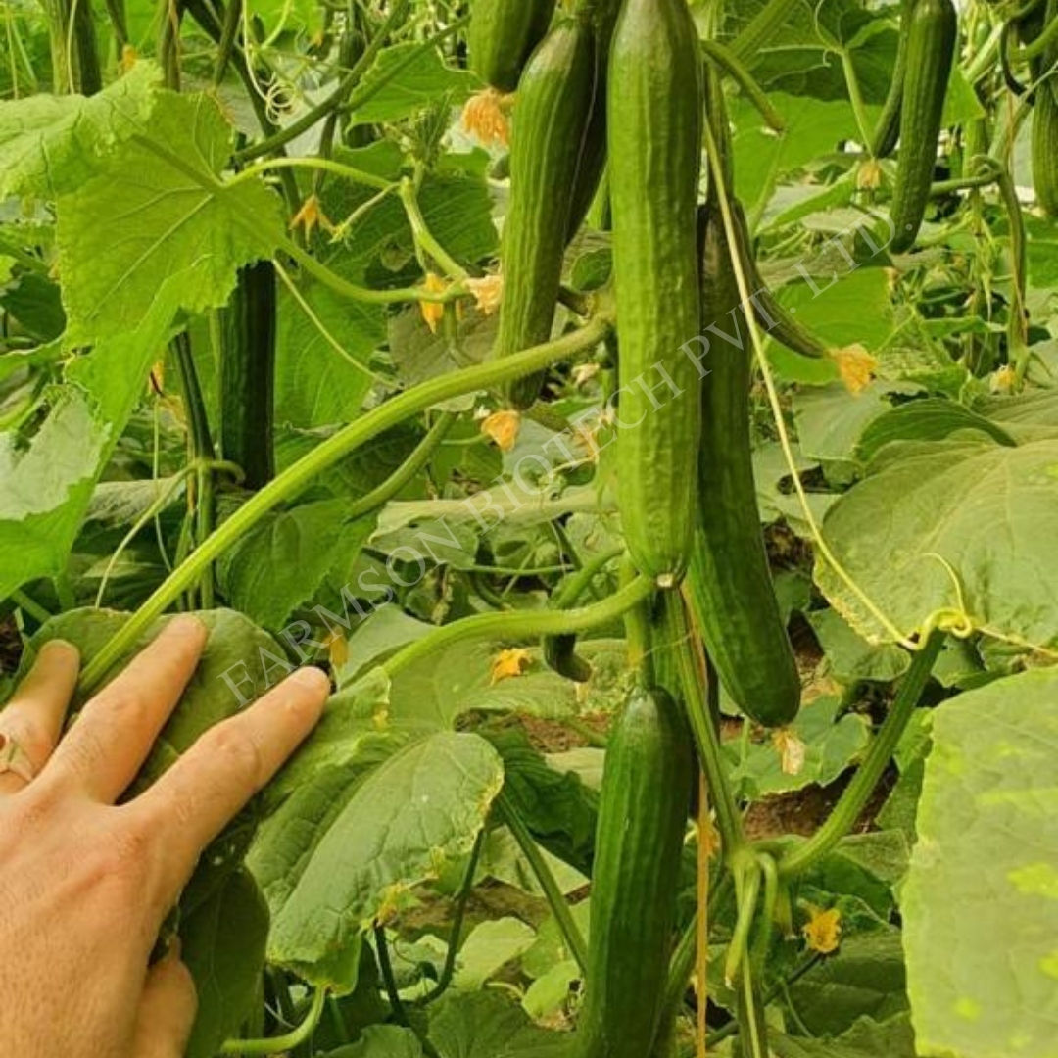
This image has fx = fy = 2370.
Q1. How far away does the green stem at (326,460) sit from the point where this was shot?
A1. Approx. 80.2 cm.

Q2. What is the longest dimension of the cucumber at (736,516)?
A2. Approx. 17.3 cm.

